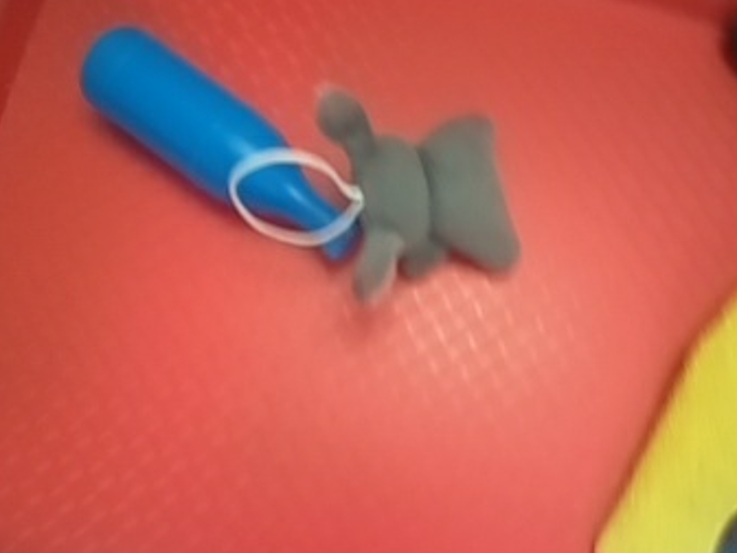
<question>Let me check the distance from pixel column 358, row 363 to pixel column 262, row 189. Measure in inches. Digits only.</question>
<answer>2.7</answer>
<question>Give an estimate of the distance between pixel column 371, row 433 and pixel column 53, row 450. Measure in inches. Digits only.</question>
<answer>4.3</answer>
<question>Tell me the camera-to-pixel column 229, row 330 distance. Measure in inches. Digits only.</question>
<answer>10.3</answer>
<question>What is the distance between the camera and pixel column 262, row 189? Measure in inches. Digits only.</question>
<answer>9.7</answer>
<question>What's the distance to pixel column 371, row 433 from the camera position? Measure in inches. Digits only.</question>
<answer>9.9</answer>
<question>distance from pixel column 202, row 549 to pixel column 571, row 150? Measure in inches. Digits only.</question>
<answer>7.8</answer>
